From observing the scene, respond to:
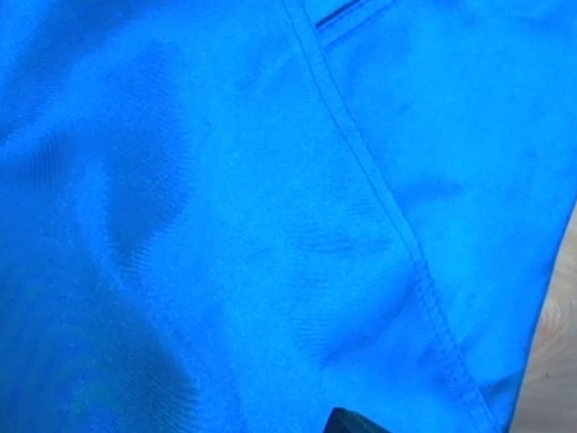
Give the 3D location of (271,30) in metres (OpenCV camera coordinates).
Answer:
(-0.006, -0.046, 0.217)

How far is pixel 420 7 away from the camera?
262 mm

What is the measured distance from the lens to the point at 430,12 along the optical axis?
0.872 ft

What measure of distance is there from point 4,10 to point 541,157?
196 millimetres

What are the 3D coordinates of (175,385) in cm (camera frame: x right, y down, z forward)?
(-2.7, 4.0, 19.3)

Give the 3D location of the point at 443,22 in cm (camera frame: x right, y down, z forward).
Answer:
(4.3, -5.6, 27.0)

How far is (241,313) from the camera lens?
0.214m

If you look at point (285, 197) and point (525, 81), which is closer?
point (285, 197)

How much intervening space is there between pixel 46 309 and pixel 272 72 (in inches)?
3.44

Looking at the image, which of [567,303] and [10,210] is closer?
[10,210]

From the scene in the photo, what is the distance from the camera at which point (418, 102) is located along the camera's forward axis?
0.265m

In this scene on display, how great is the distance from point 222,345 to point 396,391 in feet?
0.258

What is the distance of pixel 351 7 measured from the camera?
242 mm

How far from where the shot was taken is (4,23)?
168 millimetres

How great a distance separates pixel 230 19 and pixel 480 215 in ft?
0.392

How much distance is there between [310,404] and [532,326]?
4.40 inches

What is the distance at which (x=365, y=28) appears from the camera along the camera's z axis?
0.813ft

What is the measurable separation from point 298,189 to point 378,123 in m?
0.039

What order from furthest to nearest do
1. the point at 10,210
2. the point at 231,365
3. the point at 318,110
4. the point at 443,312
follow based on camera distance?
the point at 443,312 > the point at 318,110 > the point at 231,365 > the point at 10,210

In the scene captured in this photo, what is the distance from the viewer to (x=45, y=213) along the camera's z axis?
0.558 ft

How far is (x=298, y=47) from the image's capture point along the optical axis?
224 millimetres

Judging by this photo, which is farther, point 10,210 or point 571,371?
point 571,371

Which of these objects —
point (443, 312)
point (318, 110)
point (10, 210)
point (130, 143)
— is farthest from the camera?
point (443, 312)
